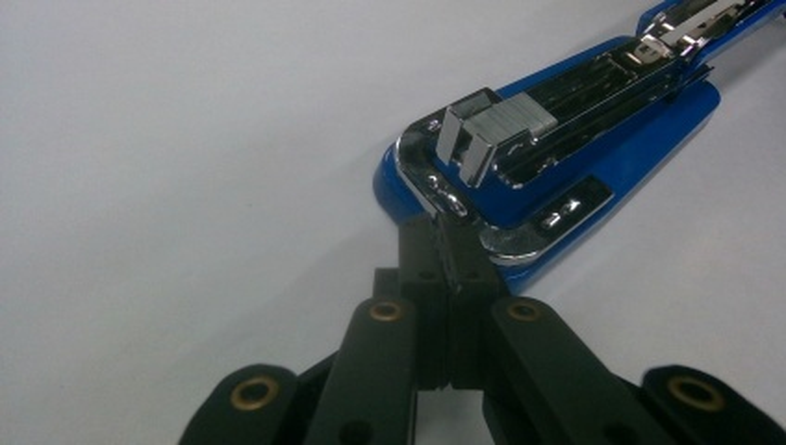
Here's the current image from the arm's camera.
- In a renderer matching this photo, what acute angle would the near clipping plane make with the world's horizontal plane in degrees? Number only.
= 31
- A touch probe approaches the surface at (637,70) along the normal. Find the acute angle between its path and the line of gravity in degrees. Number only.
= 8
